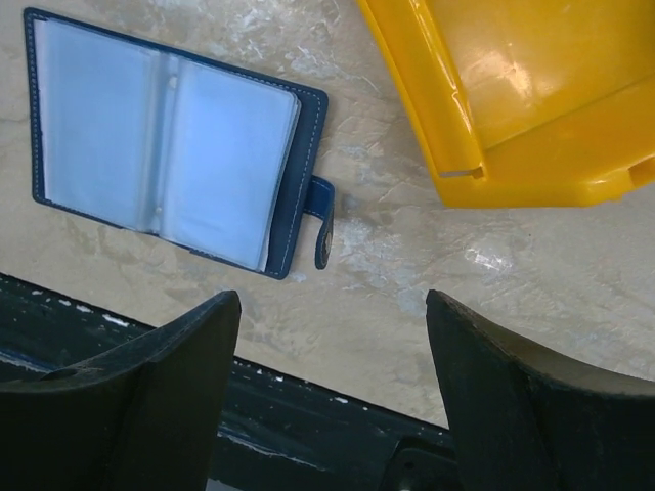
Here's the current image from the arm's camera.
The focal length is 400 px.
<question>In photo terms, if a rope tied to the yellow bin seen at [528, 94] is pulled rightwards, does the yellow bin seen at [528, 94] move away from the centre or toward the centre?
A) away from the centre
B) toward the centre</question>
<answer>A</answer>
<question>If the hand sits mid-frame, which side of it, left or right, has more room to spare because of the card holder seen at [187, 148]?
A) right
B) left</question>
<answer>A</answer>
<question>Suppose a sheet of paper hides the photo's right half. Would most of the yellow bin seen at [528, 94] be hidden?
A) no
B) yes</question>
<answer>B</answer>
